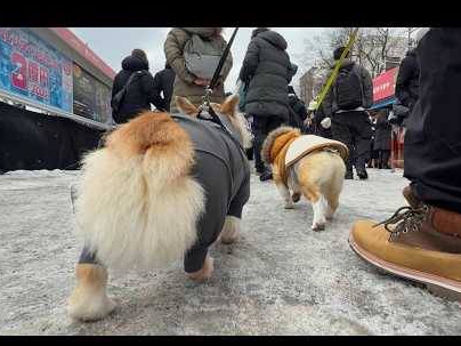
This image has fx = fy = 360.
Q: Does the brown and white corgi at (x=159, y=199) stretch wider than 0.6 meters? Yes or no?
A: No
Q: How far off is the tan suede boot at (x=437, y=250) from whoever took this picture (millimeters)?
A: Close to 709 millimeters.
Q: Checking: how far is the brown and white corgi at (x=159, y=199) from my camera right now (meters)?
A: It's roughly 0.571 meters from the lens.
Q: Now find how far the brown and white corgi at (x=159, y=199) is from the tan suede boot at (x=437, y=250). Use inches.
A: Looks like 21.6 inches.
